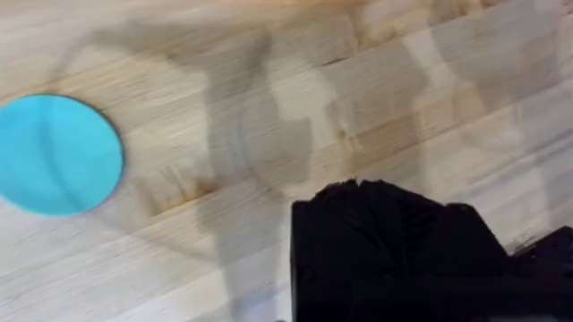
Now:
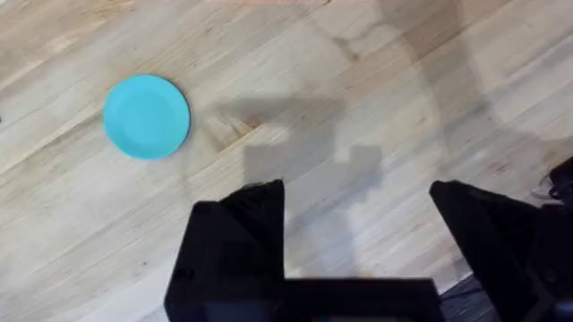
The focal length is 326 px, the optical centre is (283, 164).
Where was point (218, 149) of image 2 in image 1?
[153, 212]
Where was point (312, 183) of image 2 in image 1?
[262, 264]
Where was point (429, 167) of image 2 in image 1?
hidden
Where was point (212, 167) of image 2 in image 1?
[141, 233]
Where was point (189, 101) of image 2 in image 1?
[125, 143]
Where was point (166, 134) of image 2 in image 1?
[81, 183]
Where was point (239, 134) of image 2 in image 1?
[186, 197]
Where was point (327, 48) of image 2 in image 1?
[315, 116]
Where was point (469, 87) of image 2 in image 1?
[437, 187]
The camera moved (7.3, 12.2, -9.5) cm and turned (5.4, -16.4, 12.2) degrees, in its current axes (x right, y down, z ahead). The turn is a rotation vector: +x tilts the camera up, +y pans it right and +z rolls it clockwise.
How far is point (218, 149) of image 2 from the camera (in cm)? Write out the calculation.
Same point in image 1: (153, 212)
Lens distortion: small
With the camera's turn undone = (153, 212) rotated by (-5.4, 16.4, -12.2) degrees = (266, 256)
Parallax in y = 256 - 149 = 107 px
Pixels from centre = 256 - 164 = 92 px
Depth = (focal length * move down - pixels from centre * move ahead) / parallax = (326 * 12.2 - 92 * (-9.5)) / 107 = (3977.2 - (-874)) / 107 = 4851.2 / 107 = 45.3 cm
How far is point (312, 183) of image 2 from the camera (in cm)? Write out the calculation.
Same point in image 1: (262, 264)
Lens distortion: small
With the camera's turn undone = (262, 264) rotated by (-5.4, 16.4, -12.2) degrees = (384, 295)
Parallax in y = 295 - 183 = 112 px
Pixels from centre = 295 - 164 = 131 px
Depth = (focal length * move down - pixels from centre * move ahead) / parallax = (326 * 12.2 - 131 * (-9.5)) / 112 = (3977.2 - (-1244.5)) / 112 = 5221.7 / 112 = 46.6 cm
